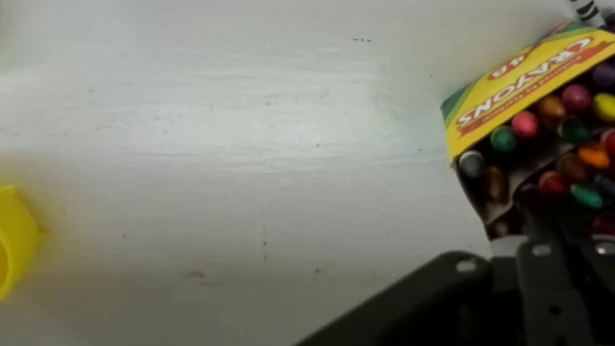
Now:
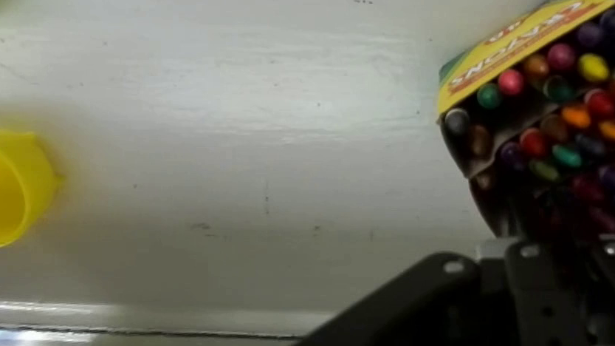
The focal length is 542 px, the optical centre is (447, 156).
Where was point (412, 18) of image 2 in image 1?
[412, 56]
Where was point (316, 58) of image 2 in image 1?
[314, 99]
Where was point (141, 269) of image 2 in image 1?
[131, 322]
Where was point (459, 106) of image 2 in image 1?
[473, 148]
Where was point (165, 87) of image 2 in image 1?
[155, 133]
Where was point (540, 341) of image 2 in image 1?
on the gripper
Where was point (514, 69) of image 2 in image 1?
[528, 111]
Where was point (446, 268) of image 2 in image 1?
on the gripper
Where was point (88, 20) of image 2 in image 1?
[73, 67]
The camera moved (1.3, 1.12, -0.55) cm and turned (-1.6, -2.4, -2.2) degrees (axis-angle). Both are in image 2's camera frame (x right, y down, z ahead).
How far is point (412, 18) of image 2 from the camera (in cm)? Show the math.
In image 1: (412, 56)
Lens distortion: small
With the camera's turn undone = (412, 56) rotated by (1.6, 2.4, 2.2) degrees = (439, 40)
Shift in x = 439 - 412 = 27 px
Pixels from centre = 439 - 447 = -8 px
Depth = (focal length * move right - pixels from centre * move ahead) / shift = (542 * 1.3 - (-8) * (-0.55)) / 27 = (704.6 - 4.4) / 27 = 700.2 / 27 = 25.9 cm
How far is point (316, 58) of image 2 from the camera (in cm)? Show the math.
In image 1: (314, 99)
Lens distortion: small
With the camera's turn undone = (314, 99) rotated by (1.6, 2.4, 2.2) degrees = (340, 80)
Shift in x = 340 - 316 = 24 px
Pixels from centre = 340 - 447 = -107 px
Depth = (focal length * move right - pixels from centre * move ahead) / shift = (542 * 1.3 - (-107) * (-0.55)) / 24 = (704.6 - 58.85) / 24 = 645.75 / 24 = 26.9 cm
